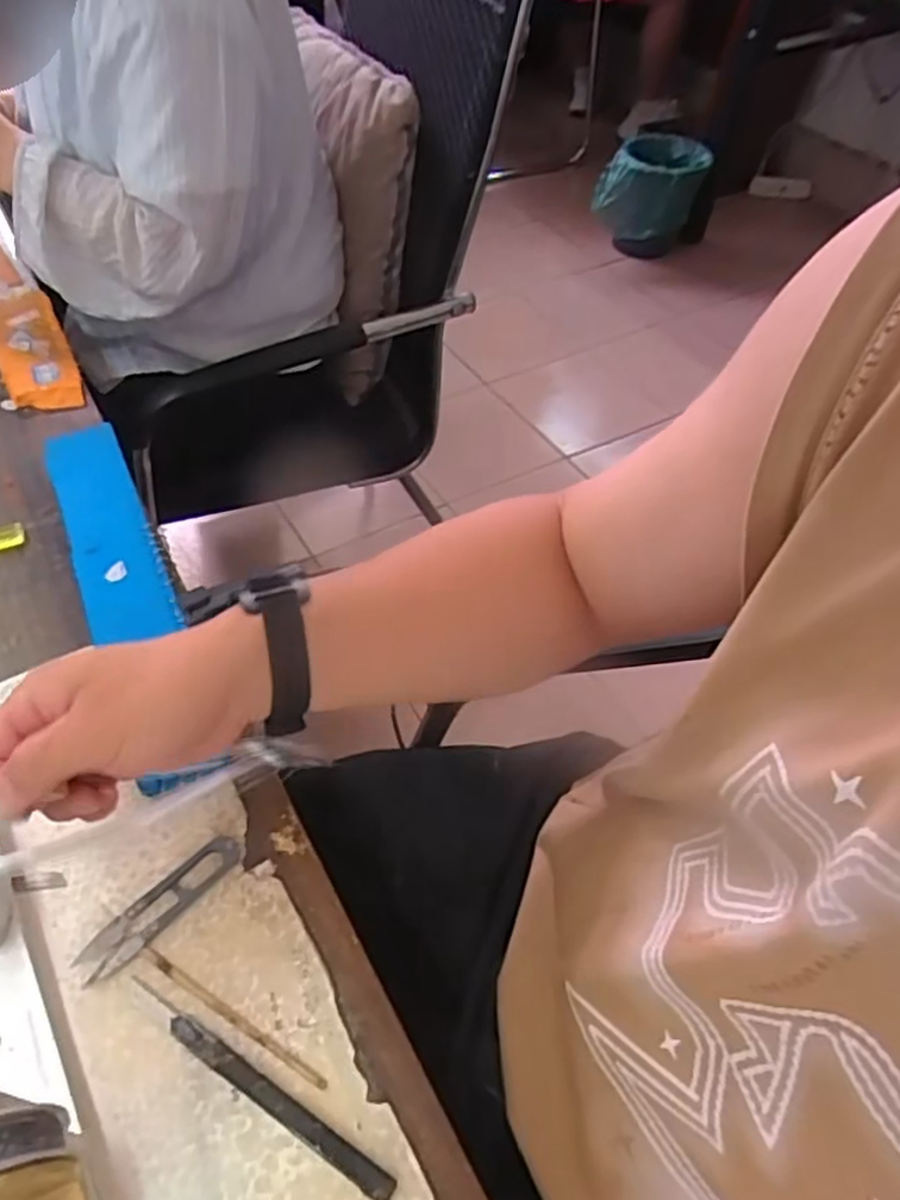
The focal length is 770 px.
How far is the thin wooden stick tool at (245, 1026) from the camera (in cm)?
39.4
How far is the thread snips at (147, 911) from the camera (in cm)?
42.5
